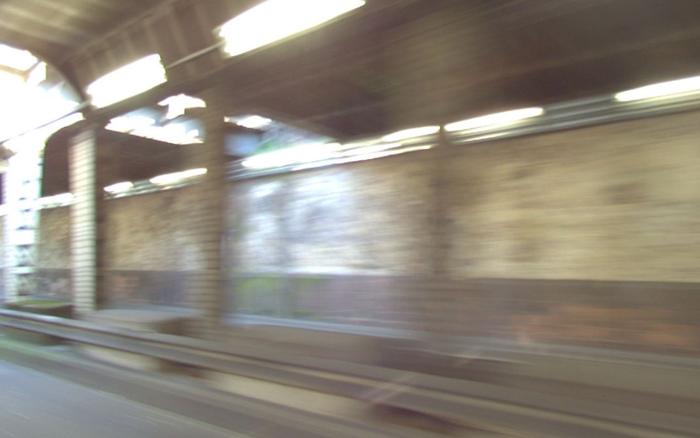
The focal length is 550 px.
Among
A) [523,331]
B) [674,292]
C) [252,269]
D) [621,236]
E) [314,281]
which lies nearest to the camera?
[674,292]

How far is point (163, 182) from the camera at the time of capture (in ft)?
60.1

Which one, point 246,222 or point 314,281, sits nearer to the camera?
point 314,281

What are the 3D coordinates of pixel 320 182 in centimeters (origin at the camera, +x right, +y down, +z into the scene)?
(-75, -91, 1411)

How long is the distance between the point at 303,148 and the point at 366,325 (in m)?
4.65

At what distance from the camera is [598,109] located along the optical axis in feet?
32.2

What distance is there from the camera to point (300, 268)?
14.2 metres

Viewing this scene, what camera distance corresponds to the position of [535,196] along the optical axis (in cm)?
1065

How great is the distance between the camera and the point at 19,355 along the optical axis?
1074 centimetres

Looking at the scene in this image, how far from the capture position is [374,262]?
1294 cm

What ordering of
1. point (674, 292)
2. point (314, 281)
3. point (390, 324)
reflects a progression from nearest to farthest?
point (674, 292) → point (390, 324) → point (314, 281)

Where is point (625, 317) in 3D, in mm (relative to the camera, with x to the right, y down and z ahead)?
(4644, 1622, 9394)

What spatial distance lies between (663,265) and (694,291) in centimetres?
61

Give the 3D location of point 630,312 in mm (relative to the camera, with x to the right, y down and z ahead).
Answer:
(4703, 1526, 9361)

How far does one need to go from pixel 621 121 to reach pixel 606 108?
342mm

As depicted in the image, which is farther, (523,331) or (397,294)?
(397,294)

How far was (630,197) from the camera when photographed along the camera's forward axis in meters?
9.58

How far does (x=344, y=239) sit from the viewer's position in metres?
13.5

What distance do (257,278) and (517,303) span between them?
24.5 feet

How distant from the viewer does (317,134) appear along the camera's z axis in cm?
1504

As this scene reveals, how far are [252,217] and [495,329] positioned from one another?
7.83m

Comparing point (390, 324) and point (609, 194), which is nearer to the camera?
point (609, 194)

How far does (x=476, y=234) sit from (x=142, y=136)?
29.6 ft
